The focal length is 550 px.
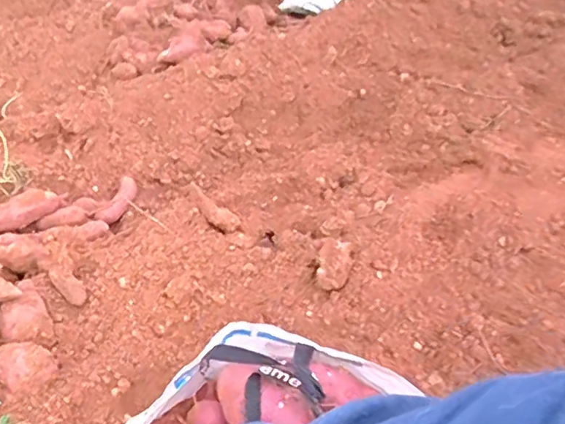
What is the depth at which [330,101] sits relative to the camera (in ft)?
6.097

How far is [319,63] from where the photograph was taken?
6.457ft

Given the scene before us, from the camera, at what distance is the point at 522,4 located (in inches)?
94.59

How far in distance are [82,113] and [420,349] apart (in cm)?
103.9

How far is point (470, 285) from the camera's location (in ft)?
4.333

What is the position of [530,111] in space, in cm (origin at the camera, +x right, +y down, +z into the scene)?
(68.2, -27.3, 176.3)

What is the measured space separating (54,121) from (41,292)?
642mm

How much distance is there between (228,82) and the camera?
1711mm

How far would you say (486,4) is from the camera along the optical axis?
2.310 m

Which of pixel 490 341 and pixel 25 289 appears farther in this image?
pixel 490 341

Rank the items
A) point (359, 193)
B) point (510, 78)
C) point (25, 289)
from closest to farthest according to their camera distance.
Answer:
point (25, 289) → point (359, 193) → point (510, 78)

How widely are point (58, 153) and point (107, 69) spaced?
55.8 cm

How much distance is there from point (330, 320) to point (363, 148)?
588 millimetres

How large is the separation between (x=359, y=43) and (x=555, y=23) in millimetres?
816

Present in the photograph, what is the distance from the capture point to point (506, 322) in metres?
1.276

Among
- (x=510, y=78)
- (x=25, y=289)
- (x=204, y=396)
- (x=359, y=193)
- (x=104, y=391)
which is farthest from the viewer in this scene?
(x=510, y=78)

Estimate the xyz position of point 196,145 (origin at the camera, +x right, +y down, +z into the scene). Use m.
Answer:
(-0.258, -0.193, 1.626)

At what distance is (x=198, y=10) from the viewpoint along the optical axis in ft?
7.070

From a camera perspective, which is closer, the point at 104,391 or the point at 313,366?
the point at 313,366

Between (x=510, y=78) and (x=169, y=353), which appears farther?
(x=510, y=78)

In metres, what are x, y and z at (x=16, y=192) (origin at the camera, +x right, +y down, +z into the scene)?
(-0.675, -0.052, 1.320)

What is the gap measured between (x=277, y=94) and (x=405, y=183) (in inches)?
22.61

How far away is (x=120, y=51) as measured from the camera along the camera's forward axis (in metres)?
1.918
